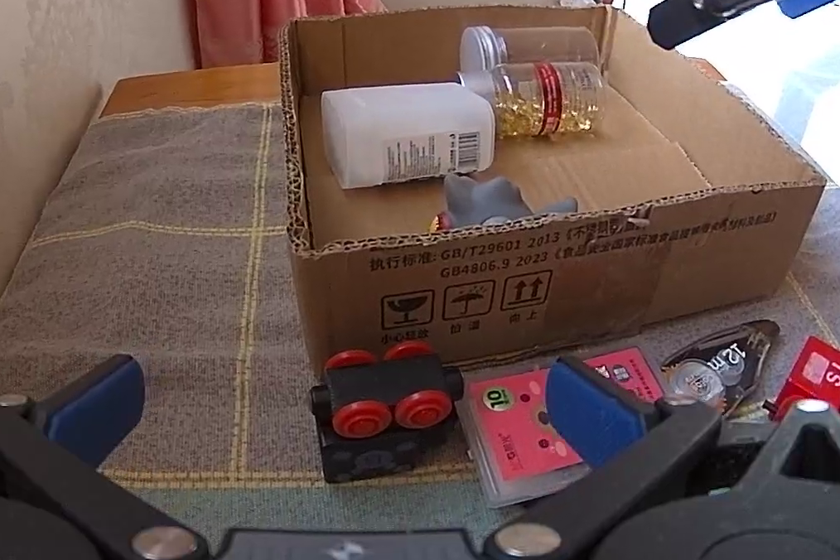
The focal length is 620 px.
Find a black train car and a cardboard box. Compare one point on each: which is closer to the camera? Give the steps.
Black train car: at (391, 424), depth ≈ 20.4 cm
Cardboard box: at (561, 272), depth ≈ 22.9 cm
Compare the depths: 20.4 < 22.9
Closer: black train car
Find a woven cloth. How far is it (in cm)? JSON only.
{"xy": [171, 238], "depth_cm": 32.6}
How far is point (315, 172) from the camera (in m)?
0.350
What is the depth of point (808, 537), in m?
0.048
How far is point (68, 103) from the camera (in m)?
0.430
